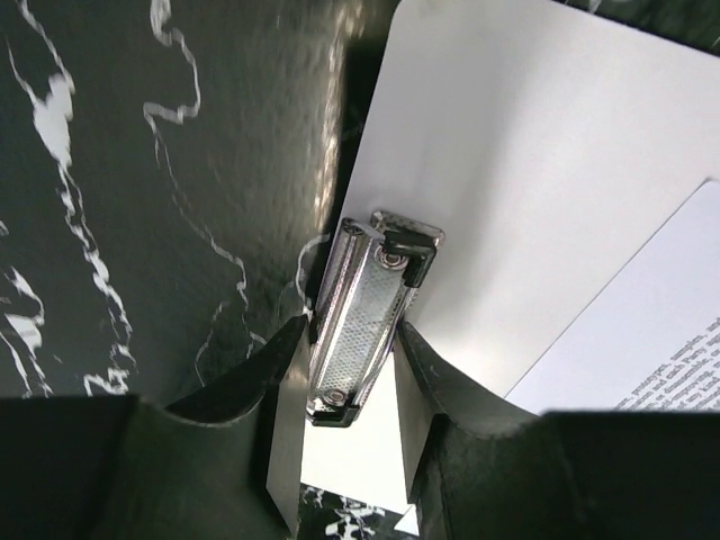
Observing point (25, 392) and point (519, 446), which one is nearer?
point (519, 446)

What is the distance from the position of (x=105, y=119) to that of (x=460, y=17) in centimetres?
10.1

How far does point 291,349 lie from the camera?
112 mm

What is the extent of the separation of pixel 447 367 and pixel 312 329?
0.063 metres

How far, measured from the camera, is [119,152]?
13.1 centimetres

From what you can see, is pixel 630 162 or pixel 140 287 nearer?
pixel 630 162

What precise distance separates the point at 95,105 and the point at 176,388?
0.125 metres

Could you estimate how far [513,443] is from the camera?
0.045 meters

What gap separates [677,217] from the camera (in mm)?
114

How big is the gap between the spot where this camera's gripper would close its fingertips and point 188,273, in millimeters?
63

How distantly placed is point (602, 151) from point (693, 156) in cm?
2.1

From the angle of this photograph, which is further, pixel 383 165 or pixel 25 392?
pixel 25 392

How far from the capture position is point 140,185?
0.136 meters

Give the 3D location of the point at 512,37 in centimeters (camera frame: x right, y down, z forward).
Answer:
(3.4, -5.3, 9.7)

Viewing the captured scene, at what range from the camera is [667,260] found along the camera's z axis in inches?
4.79

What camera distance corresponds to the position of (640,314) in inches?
5.27

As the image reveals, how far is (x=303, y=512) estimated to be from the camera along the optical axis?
250mm

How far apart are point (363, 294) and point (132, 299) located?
94mm

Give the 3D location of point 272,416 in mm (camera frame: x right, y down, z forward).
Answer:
(-17, 27, 84)

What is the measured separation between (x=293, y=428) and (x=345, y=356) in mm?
44

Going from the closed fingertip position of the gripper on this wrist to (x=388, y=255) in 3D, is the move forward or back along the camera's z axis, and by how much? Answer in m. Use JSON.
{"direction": "back", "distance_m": 0.021}

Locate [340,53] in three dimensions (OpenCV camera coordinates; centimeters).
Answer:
(-0.5, -5.3, 10.5)

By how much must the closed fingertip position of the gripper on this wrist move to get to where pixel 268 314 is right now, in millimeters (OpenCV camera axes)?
(-32, -5, 11)

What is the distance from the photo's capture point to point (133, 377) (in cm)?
19.8

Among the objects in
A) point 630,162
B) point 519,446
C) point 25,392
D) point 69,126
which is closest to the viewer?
point 519,446

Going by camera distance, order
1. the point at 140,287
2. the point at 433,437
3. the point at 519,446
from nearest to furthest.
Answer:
the point at 519,446
the point at 433,437
the point at 140,287

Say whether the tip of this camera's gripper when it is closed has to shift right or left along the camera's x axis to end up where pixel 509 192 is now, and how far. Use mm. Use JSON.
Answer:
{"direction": "right", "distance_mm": 42}
